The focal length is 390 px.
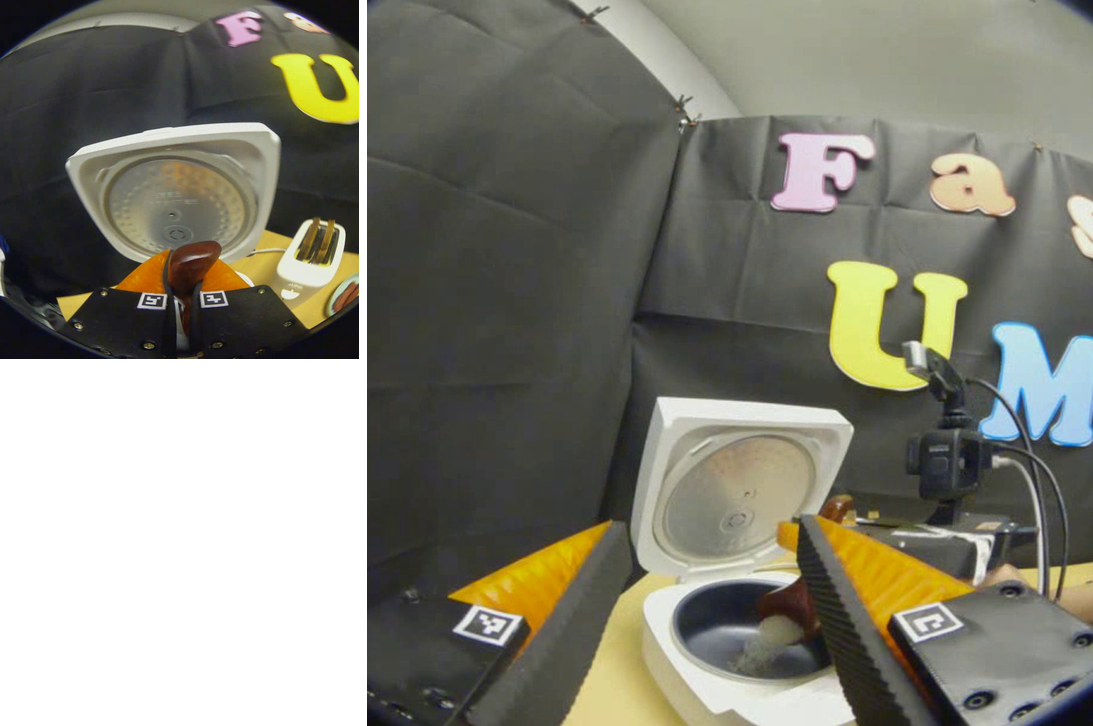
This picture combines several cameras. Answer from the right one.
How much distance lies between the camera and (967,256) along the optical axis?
0.827m

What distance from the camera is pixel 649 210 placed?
3.416 ft

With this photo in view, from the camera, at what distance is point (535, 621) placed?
2.67 inches

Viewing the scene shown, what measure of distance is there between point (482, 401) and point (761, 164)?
3.506 ft

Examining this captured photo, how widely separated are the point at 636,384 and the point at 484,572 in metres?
0.698

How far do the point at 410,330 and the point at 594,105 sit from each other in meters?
0.788

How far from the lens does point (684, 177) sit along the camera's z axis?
111.3 centimetres

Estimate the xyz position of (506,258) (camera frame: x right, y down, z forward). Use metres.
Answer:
(-0.448, -0.241, 0.653)

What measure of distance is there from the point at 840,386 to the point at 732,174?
799 mm

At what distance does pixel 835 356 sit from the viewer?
2.991 feet

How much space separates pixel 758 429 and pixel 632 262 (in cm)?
80.1

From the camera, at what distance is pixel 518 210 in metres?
0.652

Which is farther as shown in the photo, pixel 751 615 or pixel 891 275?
pixel 891 275

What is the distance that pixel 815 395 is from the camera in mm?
916

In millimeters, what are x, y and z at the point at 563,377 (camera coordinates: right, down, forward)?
(-387, 38, 838)

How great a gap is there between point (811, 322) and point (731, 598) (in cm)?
73.0

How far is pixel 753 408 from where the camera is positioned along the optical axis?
1.297 feet

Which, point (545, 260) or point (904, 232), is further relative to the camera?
point (904, 232)

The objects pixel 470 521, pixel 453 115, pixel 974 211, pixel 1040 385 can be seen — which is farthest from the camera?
pixel 974 211

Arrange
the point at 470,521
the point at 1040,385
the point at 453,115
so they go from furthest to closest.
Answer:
1. the point at 1040,385
2. the point at 470,521
3. the point at 453,115

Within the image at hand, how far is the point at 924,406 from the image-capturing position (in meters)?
0.828

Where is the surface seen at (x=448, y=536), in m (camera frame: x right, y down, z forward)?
(-0.567, 0.405, 0.545)

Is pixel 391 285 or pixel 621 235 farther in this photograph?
pixel 621 235
